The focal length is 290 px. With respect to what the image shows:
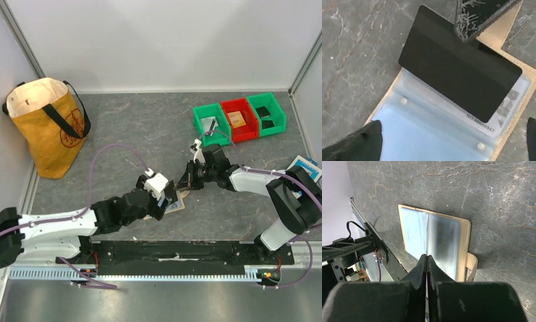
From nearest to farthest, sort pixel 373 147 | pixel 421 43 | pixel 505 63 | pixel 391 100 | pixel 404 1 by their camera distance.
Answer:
pixel 373 147
pixel 505 63
pixel 421 43
pixel 391 100
pixel 404 1

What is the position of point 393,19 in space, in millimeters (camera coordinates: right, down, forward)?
(-31, -54, 264)

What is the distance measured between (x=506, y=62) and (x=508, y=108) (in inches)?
1.88

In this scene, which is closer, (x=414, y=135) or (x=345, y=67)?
(x=414, y=135)

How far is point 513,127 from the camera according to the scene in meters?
0.23

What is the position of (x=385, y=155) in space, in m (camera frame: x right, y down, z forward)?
(-0.034, 0.059, 0.231)

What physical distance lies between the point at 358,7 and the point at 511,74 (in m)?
0.15

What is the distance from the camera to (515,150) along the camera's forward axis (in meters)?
0.23

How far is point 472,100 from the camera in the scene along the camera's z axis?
21.3 cm

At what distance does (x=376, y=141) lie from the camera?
0.14 meters

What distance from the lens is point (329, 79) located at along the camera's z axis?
0.26 meters

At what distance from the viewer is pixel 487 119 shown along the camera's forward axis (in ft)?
0.70

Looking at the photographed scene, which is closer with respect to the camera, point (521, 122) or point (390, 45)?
point (521, 122)

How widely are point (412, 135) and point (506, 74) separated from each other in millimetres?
89

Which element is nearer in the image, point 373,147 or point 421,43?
point 373,147

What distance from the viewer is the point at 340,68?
25.8 centimetres

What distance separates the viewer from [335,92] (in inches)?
9.96

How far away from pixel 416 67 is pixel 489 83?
60mm

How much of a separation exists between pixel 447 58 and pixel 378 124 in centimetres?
8.3

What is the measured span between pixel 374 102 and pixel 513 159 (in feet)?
0.40

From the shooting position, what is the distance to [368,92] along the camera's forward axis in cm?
25.0

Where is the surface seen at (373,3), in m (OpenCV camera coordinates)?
(-0.049, -0.069, 0.269)

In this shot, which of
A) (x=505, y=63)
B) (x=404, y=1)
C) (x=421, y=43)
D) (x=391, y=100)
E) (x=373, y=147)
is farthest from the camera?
(x=404, y=1)
